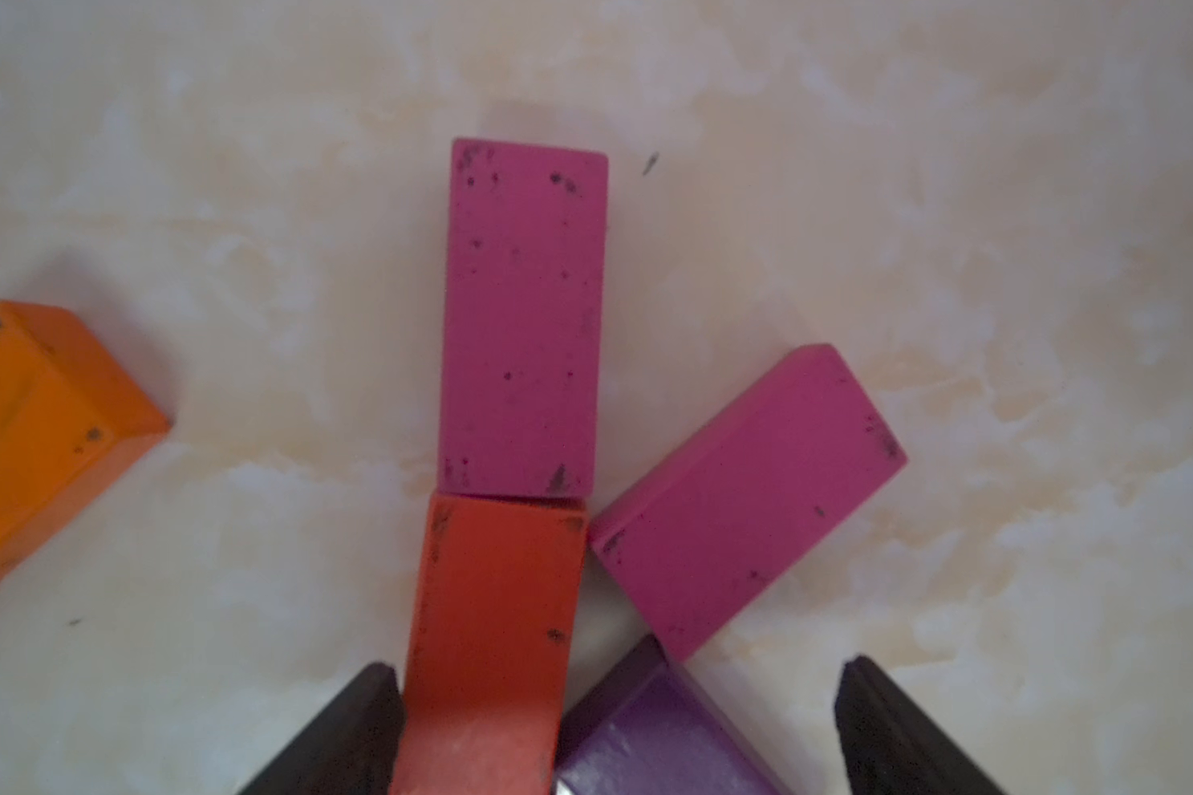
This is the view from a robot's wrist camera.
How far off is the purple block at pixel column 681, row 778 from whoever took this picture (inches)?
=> Roughly 4.2 in.
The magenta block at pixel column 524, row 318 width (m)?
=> Roughly 0.029 m.
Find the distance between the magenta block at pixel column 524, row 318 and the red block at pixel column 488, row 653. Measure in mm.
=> Roughly 59 mm.
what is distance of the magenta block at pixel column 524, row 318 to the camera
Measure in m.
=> Roughly 0.100 m.
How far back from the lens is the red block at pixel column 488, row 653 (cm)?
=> Roughly 10.2 cm.
